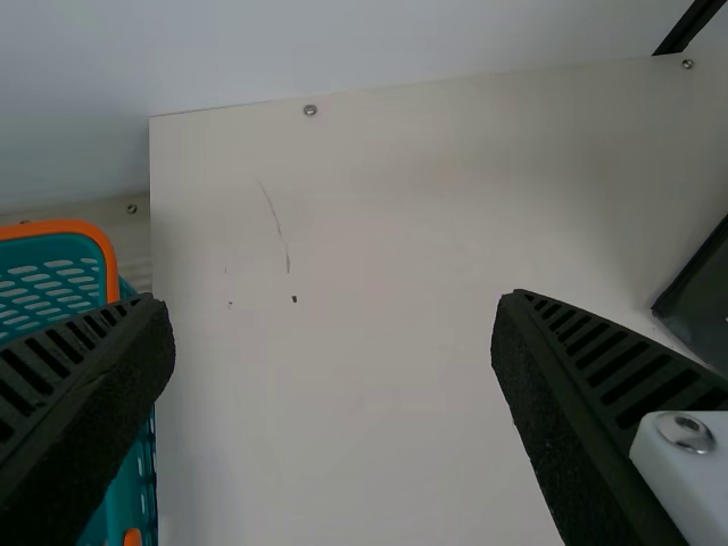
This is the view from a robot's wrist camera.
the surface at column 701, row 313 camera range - 14.5 in
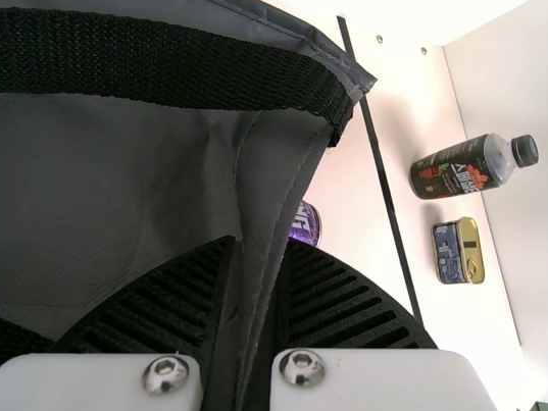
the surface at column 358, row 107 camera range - 21.7 in
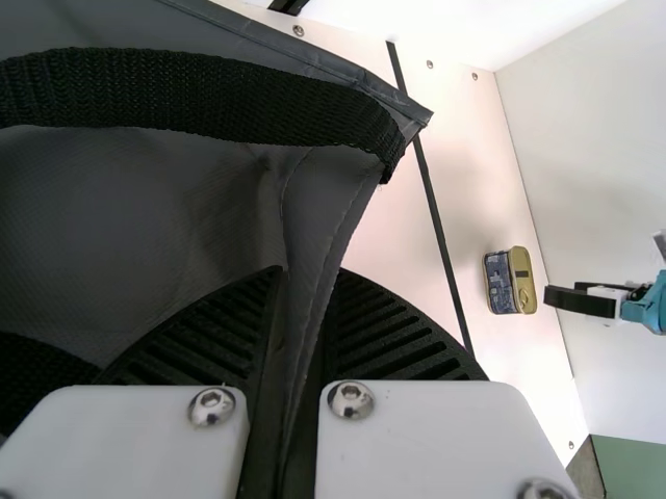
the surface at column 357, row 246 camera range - 17.7 in
